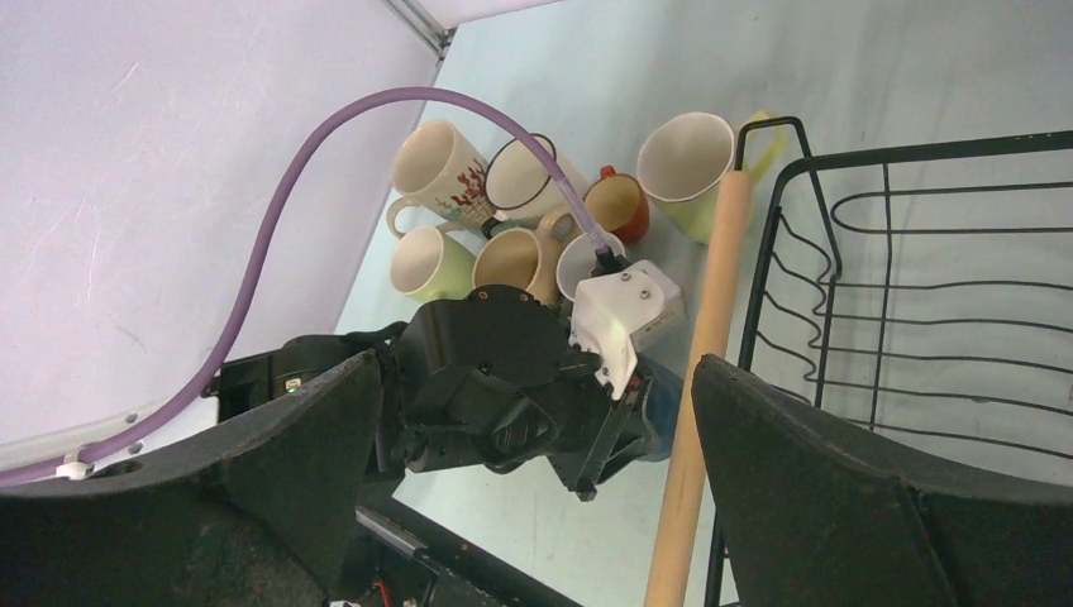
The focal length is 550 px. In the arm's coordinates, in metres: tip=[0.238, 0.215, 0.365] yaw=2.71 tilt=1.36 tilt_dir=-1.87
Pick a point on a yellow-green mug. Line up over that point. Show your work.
Yellow-green mug: pixel (687, 151)
Spot straight below the gripper: (787, 483)
Error right in the image ≈ -0.017 m
Error up in the image ≈ 0.269 m
Image right, in the arm's axes = (cos(yaw), sin(yaw)) = (cos(2.71), sin(2.71)) = (-0.908, 0.418)
Image up, in the arm's axes = (-sin(yaw), cos(yaw)) = (-0.418, -0.908)
Move = error right * image right + error up * image up = -0.017 * (-0.908, 0.418) + 0.269 * (-0.418, -0.908) = (-0.097, -0.251) m
Target = tip + move = (0.238, 0.215) + (-0.097, -0.251) = (0.141, -0.036) m
Distance to move = sqrt((-0.097)^2 + (-0.251)^2) = 0.269 m
Already lined up (within 0.02 m)? 0.269 >= 0.02, so no
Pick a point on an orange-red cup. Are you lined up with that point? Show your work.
Orange-red cup: pixel (616, 202)
Spot straight below the gripper: (787, 483)
Error right in the image ≈ -0.104 m
Error up in the image ≈ 0.271 m
Image right, in the arm's axes = (cos(yaw), sin(yaw)) = (cos(2.71), sin(2.71)) = (-0.908, 0.418)
Image up, in the arm's axes = (-sin(yaw), cos(yaw)) = (-0.418, -0.908)
Move = error right * image right + error up * image up = -0.104 * (-0.908, 0.418) + 0.271 * (-0.418, -0.908) = (-0.019, -0.290) m
Target = tip + move = (0.238, 0.215) + (-0.019, -0.290) = (0.219, -0.075) m
Distance to move = sqrt((-0.019)^2 + (-0.290)^2) = 0.291 m
Lined up (within 0.02 m)? 0.291 >= 0.02, so no
